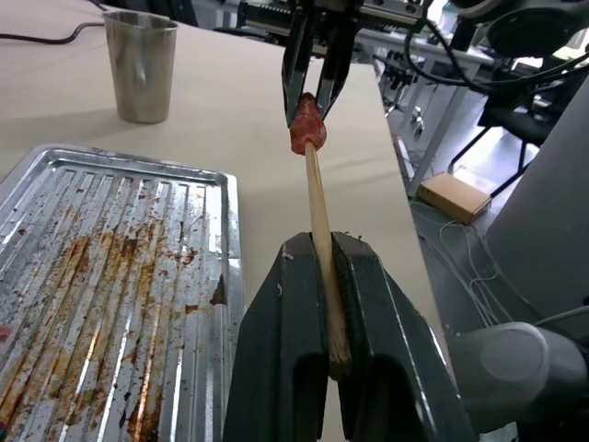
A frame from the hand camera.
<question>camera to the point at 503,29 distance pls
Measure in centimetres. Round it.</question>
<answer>29 centimeters</answer>
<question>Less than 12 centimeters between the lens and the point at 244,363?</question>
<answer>yes</answer>
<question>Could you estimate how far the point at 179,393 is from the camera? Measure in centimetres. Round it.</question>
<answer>15 centimeters</answer>
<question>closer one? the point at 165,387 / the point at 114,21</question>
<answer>the point at 165,387</answer>
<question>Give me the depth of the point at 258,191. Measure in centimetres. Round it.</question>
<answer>28 centimeters</answer>
